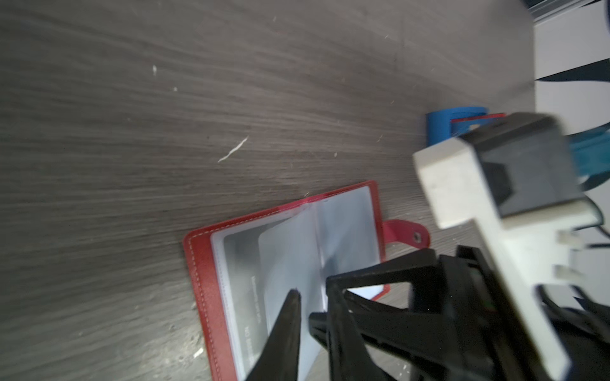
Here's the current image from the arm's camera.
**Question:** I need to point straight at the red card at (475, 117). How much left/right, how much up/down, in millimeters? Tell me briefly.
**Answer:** Adjust 181 millimetres right and 45 millimetres up.

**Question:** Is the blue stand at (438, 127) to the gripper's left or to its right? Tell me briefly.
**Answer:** Hmm, right.

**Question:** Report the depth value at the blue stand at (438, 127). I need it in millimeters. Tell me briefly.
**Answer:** I'd say 240 millimetres.

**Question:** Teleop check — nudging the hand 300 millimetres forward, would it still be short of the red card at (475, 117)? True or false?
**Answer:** False

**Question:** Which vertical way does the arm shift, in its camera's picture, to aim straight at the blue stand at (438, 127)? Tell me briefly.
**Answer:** Shift up.

